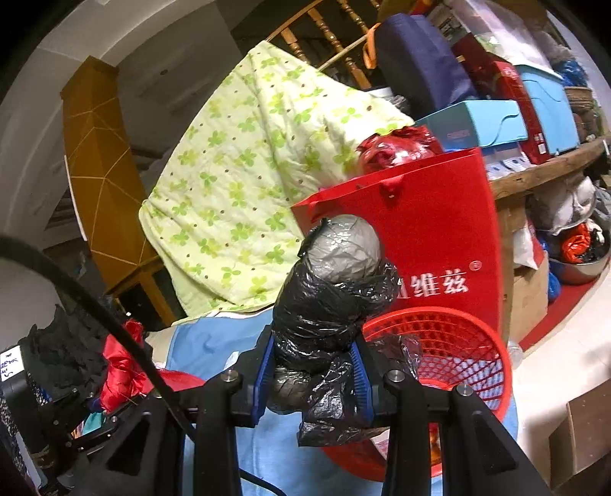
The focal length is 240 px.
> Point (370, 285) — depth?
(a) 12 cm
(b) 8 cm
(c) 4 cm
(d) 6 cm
b
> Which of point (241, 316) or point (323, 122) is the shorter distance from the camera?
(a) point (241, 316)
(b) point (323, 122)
b
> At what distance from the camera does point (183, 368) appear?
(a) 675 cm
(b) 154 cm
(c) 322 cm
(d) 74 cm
d
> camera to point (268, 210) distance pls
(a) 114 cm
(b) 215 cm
a
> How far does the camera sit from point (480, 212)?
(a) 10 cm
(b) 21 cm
b
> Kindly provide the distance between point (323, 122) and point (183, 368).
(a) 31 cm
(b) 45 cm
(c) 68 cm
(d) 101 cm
d
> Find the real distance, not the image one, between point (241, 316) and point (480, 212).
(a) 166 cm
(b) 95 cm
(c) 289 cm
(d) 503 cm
b
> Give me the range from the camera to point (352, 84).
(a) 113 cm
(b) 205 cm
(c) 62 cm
a
